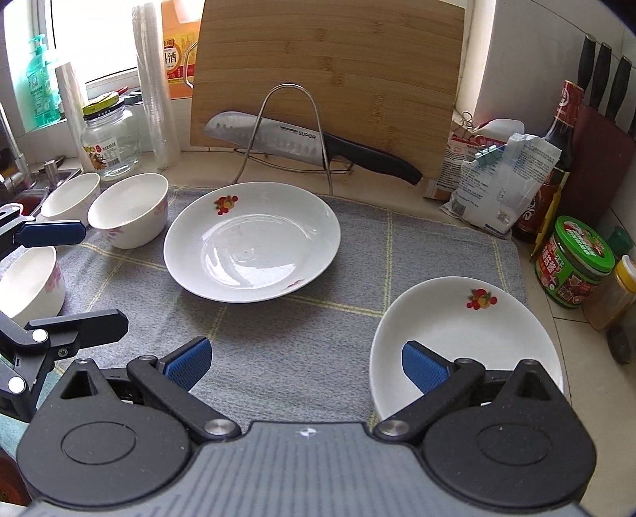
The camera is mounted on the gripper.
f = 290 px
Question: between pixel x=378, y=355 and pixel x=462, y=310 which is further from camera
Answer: Pixel x=462, y=310.

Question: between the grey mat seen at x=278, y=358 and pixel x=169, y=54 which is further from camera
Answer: Pixel x=169, y=54.

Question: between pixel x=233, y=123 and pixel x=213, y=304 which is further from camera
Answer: Pixel x=233, y=123.

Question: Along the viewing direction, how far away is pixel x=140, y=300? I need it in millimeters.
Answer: 270 millimetres.

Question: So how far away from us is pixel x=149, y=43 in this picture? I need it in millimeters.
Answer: 292 millimetres.

